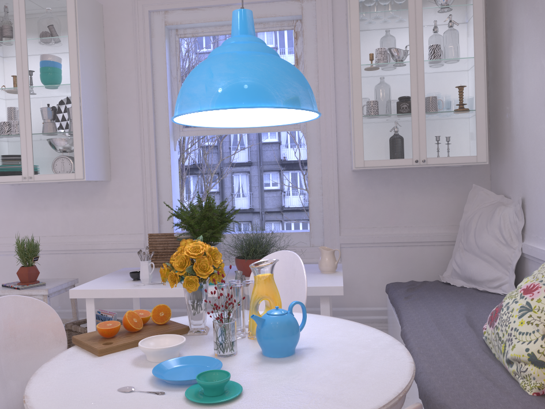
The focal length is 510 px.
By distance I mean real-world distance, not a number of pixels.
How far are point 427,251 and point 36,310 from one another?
265 centimetres

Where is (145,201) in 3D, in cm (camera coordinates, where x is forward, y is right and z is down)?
(382, -95, -3)

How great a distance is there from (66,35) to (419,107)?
7.79ft

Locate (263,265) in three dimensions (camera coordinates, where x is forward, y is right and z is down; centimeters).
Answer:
(174, -3, 21)

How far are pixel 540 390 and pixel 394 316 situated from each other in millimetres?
1414

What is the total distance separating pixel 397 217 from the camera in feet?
11.8

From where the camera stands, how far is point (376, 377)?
1379 mm

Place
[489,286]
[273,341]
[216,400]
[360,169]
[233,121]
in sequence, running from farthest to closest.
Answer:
[360,169], [489,286], [233,121], [273,341], [216,400]

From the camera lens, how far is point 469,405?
1521 millimetres

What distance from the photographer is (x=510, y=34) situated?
301cm

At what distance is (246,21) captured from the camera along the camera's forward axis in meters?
1.89

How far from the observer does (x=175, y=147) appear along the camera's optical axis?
392 cm

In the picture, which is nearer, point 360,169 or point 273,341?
point 273,341

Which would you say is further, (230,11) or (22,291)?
(230,11)

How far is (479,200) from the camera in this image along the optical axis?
3.31m

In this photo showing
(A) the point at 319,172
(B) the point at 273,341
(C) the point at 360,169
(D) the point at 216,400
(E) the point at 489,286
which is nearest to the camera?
(D) the point at 216,400

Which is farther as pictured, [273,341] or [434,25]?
[434,25]

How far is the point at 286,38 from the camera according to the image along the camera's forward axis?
12.4 feet

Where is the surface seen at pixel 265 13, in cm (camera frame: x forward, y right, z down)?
(369, -5, -138)

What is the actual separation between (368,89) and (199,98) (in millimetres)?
1746

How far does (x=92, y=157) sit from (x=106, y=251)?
2.43 ft

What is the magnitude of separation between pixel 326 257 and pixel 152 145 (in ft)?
5.32

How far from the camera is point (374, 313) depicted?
144 inches
